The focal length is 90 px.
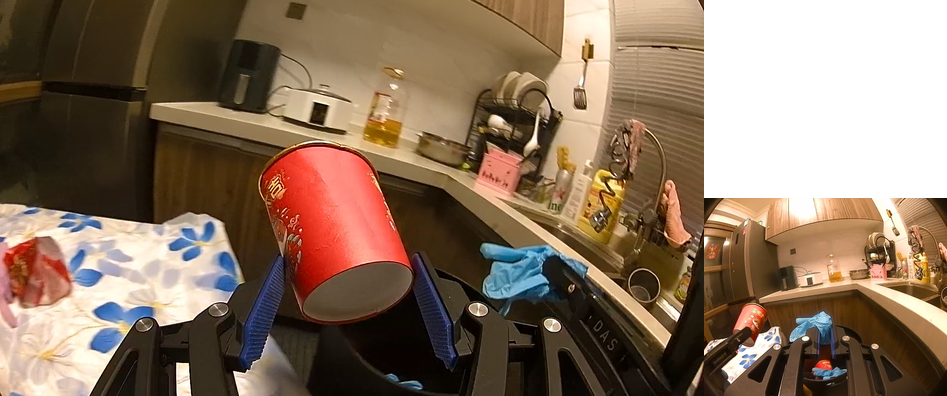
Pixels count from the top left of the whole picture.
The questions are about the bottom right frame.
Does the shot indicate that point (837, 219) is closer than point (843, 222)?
Yes

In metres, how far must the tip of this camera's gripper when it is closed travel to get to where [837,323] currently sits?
0.739

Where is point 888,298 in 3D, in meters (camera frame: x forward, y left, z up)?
(0.252, -0.208, -0.003)

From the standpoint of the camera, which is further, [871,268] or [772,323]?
[772,323]

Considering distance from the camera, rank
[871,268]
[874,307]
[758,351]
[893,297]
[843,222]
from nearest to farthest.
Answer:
[893,297], [758,351], [874,307], [871,268], [843,222]

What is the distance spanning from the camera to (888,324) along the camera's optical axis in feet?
0.996

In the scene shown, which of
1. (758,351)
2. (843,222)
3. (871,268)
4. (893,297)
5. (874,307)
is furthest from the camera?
(843,222)

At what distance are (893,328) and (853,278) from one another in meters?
0.879

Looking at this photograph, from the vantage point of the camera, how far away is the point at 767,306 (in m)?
0.852

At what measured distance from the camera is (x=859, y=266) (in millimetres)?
1218

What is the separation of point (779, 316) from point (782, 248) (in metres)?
1.054

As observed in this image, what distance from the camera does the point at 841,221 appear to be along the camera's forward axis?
818 millimetres

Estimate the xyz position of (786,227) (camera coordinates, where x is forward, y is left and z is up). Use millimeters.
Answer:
(820, 453, 830)

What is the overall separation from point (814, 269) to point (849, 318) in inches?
32.59

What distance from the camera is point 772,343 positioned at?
36.3cm

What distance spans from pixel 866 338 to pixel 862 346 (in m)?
0.648

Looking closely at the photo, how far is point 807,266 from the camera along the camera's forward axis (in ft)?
4.147

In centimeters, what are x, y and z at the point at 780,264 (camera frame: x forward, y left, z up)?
(128.2, 69.3, 52.3)

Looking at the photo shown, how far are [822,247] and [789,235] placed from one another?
0.507m

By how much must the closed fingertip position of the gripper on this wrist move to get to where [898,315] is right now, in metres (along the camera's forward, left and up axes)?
(0.071, -0.206, -0.012)

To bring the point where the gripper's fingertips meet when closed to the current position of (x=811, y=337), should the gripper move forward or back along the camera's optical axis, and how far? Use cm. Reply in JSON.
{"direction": "back", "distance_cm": 4.6}

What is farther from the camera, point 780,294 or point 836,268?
point 836,268

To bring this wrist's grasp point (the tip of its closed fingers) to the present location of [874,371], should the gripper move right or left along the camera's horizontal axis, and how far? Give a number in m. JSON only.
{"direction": "right", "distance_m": 0.035}

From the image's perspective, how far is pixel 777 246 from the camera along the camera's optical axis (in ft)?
3.977

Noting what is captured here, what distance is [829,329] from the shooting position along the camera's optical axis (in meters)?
0.100

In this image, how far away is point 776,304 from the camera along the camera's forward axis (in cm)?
83.9

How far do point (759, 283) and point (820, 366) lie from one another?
992 mm
